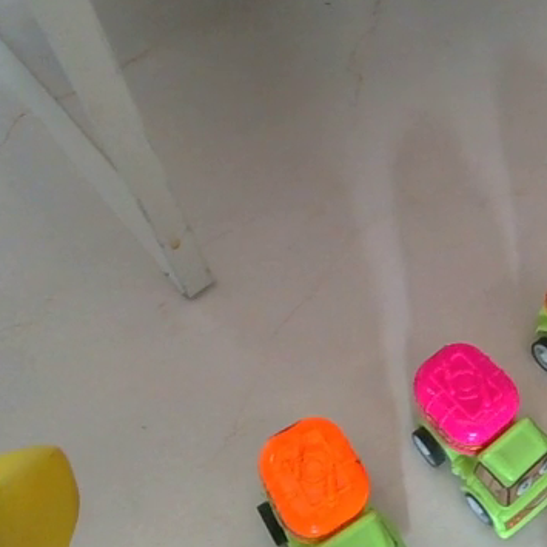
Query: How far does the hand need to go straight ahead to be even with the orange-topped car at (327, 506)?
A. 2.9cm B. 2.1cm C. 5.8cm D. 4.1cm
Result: D. 4.1cm
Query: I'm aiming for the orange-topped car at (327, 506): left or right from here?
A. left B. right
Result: A. left
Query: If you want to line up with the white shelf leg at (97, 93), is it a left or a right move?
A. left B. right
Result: A. left
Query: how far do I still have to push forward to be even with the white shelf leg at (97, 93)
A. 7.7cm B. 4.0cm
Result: A. 7.7cm
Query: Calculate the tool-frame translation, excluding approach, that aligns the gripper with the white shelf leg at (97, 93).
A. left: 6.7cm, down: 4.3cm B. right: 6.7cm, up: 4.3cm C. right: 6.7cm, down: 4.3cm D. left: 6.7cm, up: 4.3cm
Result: D. left: 6.7cm, up: 4.3cm
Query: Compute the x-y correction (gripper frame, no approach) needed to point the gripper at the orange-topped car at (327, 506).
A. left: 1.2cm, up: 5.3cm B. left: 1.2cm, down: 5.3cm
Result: B. left: 1.2cm, down: 5.3cm
